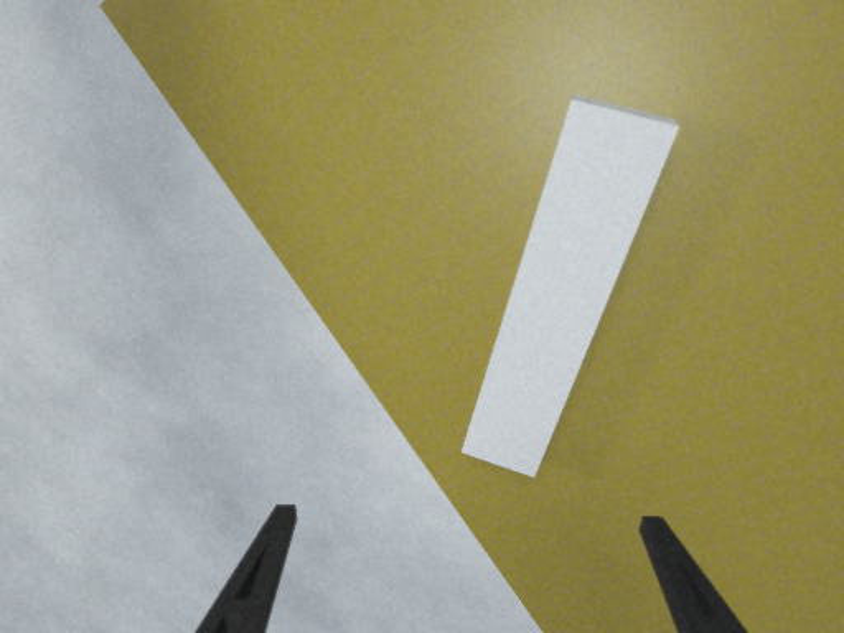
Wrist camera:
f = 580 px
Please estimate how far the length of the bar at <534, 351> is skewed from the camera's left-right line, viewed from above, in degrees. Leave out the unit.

78

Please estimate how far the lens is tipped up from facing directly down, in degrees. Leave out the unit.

32

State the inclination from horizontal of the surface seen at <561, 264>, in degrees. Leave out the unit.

0

